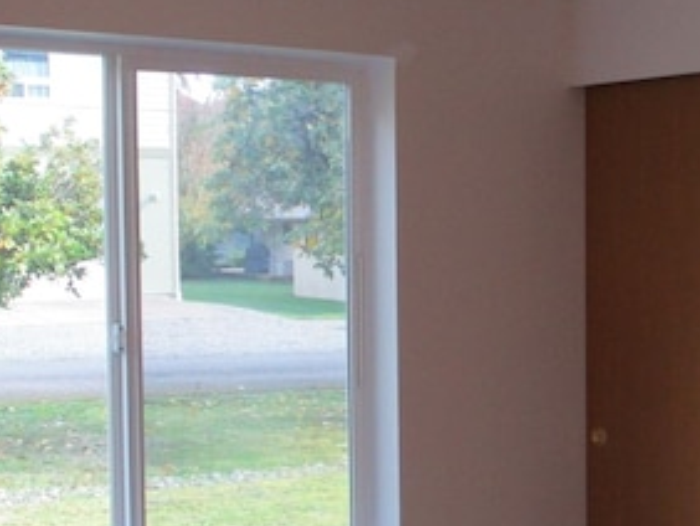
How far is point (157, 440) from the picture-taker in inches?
135

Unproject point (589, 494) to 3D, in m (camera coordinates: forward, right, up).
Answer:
(4.01, 0.83, -0.81)

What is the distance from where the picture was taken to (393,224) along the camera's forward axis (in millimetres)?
3633

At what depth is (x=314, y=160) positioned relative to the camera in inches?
145

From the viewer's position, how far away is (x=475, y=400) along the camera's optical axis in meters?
3.78

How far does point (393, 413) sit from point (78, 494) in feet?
3.11

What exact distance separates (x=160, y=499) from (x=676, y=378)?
1624mm

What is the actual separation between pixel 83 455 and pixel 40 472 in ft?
0.39

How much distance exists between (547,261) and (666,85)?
706mm

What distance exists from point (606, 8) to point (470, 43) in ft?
1.58

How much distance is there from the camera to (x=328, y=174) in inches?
146

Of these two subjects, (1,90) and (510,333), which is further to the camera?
(510,333)

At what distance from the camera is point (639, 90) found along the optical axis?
12.4ft

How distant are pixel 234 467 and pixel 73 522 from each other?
1.57 ft

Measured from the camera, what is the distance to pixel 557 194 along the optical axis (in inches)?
155

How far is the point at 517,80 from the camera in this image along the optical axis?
384cm

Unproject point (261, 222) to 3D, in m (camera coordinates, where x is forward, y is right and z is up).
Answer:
(3.58, -0.26, 0.12)

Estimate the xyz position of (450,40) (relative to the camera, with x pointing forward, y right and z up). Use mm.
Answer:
(3709, 320, 701)

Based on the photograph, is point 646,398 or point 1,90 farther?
point 646,398

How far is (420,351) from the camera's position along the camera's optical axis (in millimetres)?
3669

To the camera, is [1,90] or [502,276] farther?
[502,276]
